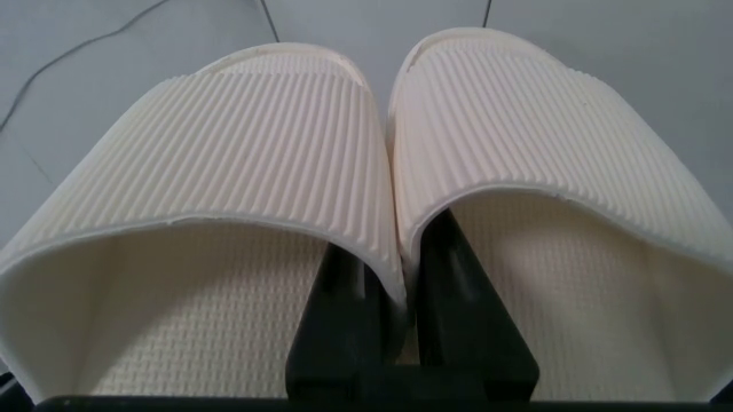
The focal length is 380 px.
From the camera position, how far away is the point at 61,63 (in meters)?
1.004

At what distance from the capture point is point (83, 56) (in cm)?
100.3

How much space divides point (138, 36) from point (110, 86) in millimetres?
172

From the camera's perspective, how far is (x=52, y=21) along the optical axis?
1074mm

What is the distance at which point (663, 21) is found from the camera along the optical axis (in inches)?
14.05

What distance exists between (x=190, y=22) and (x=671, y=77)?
107.6 centimetres

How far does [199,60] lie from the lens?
949mm

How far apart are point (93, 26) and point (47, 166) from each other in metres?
0.451

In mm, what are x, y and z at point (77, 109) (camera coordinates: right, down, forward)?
(-727, -242, 929)

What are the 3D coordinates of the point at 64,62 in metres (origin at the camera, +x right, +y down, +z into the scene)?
(-0.821, -0.390, 1.004)

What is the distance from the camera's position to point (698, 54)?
0.345m

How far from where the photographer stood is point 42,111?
37.02 inches

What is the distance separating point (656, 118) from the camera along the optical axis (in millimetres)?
334

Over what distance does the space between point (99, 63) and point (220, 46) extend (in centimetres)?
34.1

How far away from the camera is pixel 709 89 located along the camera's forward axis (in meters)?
0.334

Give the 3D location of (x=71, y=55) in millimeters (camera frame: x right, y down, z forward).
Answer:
(-808, -412, 1011)
